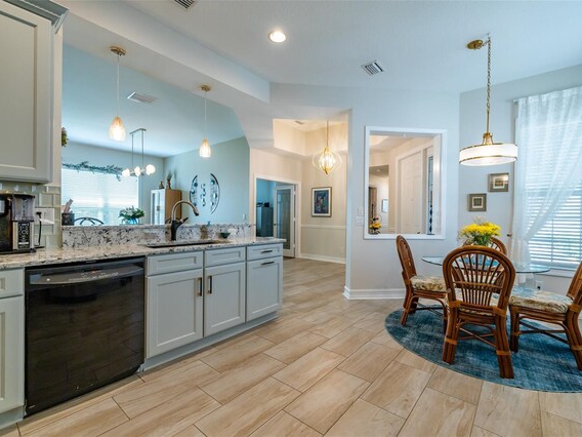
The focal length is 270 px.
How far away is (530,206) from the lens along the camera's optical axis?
3305 millimetres

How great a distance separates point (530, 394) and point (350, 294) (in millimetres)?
2165

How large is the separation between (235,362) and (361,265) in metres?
2.23

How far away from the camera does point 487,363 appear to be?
2055mm

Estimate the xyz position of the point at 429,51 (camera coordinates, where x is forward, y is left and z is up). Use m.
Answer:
(2.88, -1.54, 1.84)

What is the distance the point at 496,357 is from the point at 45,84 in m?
3.91

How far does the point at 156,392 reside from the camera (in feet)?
5.88

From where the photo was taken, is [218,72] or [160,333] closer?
[160,333]

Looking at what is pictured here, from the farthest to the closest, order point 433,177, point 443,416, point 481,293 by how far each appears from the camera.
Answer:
point 433,177 → point 481,293 → point 443,416

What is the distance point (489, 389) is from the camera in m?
1.75

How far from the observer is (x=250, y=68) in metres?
3.36

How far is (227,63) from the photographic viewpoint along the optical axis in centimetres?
318

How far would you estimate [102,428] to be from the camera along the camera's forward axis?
1486 mm

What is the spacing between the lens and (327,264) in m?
6.43

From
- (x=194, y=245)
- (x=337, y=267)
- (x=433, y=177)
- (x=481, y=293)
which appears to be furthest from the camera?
(x=337, y=267)

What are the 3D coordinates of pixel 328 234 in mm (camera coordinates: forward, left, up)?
(6855, -988, -411)

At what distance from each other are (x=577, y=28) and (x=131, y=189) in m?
9.31

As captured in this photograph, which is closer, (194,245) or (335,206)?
(194,245)

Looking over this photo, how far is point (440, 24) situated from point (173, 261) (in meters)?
3.19

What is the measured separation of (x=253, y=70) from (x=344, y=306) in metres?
3.25

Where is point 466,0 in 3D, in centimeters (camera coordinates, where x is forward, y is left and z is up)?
(217, -148, 182)

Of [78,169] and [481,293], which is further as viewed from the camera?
[78,169]

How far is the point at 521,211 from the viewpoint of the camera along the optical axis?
11.0 ft
